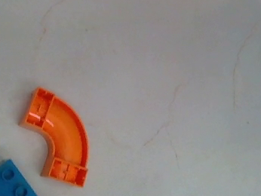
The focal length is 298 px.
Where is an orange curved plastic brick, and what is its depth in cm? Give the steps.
Location: (57, 136)
Edges: (37, 88), (78, 186)
Size in the image = sqrt((78 - 37)**2 + (186 - 88)**2) = 106 px
Physical size ~ 8.7 cm
Distance from the camera = focal length * physical size / size in the image = 298 * 8.7 / 106 = 24.5 cm
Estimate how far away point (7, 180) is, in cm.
20.5
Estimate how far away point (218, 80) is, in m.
0.39
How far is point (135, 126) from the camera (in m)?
0.30
